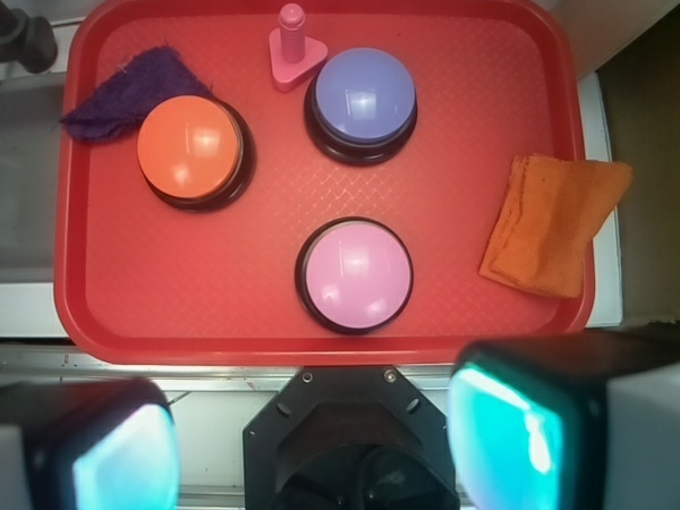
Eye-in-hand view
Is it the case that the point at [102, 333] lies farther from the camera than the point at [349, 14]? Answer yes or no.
no
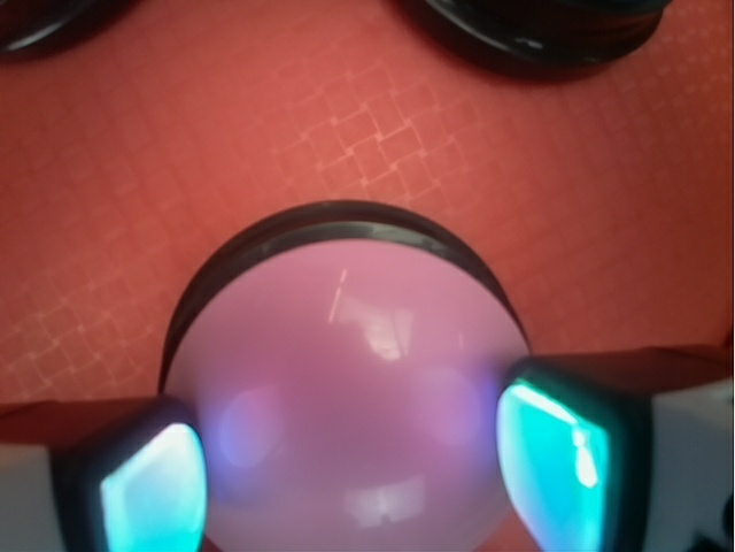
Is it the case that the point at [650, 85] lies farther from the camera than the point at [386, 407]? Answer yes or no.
yes
